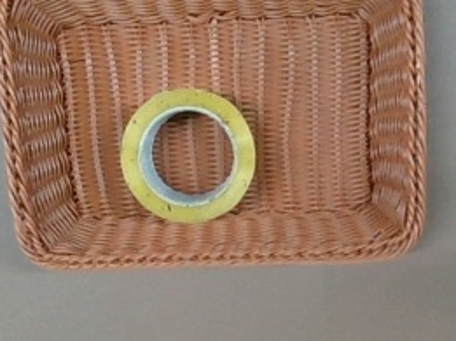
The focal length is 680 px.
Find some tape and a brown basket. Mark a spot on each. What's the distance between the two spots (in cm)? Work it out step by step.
Tape: pixel (177, 207), depth ≈ 57.1 cm
Brown basket: pixel (310, 42), depth ≈ 59.7 cm
Offset in the image plane ≈ 18.4 cm
Depth offset = 59.7 − 57.1 = 2.6 cm
Total distance = √(offset in the image plane² + depth offset²) = √(18.4² + 2.6²) = 18.6 cm
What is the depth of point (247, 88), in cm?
60.5
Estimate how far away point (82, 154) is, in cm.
61.4
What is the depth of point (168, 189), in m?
0.60
